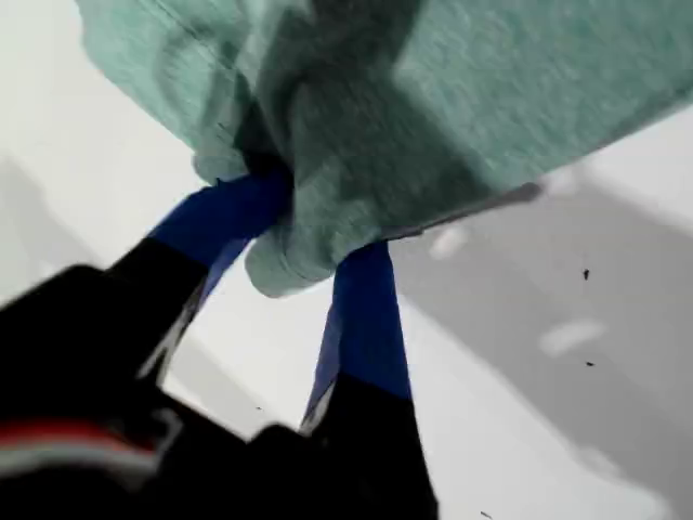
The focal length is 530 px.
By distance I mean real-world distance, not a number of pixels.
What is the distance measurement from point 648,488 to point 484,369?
6.4 centimetres

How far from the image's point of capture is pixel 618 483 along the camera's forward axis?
17.6cm

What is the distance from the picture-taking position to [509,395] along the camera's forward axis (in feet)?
0.572

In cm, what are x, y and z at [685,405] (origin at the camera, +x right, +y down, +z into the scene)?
(9.6, 4.1, 15.1)

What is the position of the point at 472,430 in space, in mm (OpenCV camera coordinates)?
(46, 60, 189)

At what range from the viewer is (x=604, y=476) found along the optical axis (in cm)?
17.7

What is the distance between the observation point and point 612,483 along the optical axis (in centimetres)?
17.7

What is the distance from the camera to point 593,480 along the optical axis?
18.0 centimetres

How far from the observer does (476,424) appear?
187 millimetres

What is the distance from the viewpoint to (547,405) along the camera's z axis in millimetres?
170

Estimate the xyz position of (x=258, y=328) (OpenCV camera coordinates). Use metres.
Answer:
(-0.034, 0.027, 0.211)

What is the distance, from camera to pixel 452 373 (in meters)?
0.179

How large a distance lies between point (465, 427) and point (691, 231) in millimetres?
99

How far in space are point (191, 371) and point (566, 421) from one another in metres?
0.160

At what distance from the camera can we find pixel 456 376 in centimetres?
17.9
